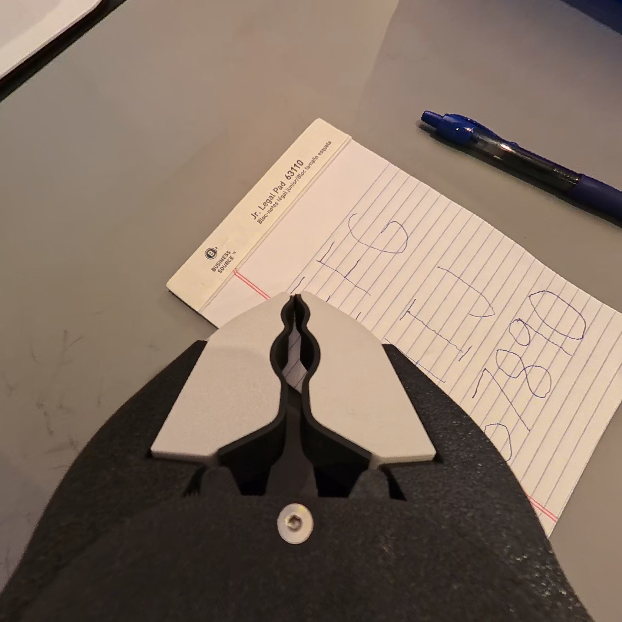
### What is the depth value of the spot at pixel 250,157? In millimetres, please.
Around 167 mm.

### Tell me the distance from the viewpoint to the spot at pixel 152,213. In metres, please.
0.155 m, roughly.

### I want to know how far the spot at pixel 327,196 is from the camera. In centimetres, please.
Somewhere near 16.4 cm.

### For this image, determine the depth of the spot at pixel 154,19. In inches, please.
7.3 in, roughly.

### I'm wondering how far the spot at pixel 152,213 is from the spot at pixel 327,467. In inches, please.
Roughly 5.9 in in a straight line.

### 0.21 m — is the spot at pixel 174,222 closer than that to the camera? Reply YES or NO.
YES

